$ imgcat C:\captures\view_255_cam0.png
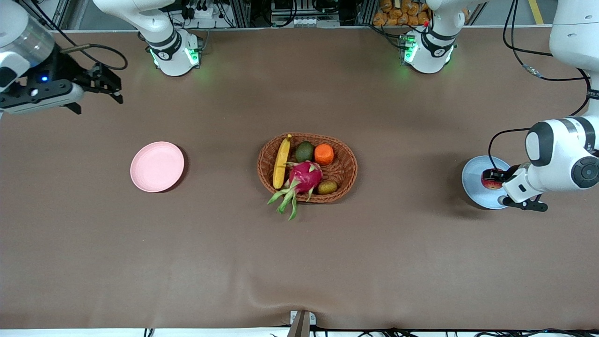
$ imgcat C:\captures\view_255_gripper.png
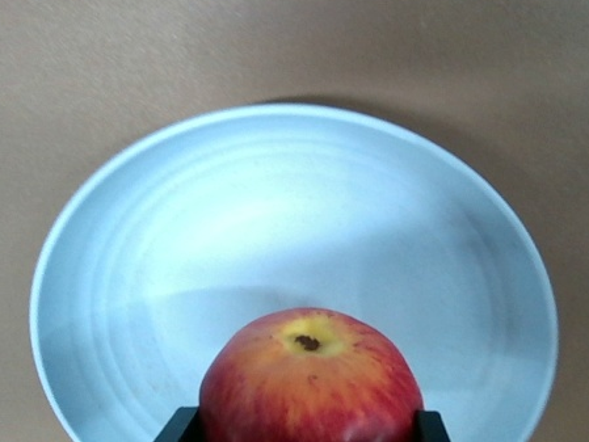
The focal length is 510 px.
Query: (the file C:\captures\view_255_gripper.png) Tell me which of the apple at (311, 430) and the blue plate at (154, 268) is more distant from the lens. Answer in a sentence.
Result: The blue plate, it's more distant.
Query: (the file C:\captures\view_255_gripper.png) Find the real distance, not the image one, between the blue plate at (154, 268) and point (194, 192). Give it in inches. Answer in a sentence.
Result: The distance is about 1.5 in.
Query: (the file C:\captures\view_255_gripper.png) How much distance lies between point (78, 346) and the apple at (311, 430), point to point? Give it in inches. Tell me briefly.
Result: approx 5.0 in
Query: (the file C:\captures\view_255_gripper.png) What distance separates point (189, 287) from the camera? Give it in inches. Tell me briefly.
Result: 8.4 in or so.
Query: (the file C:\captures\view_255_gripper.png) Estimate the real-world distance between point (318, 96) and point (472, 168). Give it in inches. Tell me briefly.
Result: Estimated: 2.5 in.
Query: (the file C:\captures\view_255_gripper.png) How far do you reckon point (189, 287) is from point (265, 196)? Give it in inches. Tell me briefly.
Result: approx 2.1 in
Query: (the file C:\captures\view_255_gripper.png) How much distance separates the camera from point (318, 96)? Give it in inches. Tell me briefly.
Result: Around 7.3 in.
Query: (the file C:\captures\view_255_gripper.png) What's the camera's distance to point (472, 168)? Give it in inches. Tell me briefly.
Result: Roughly 7.4 in.
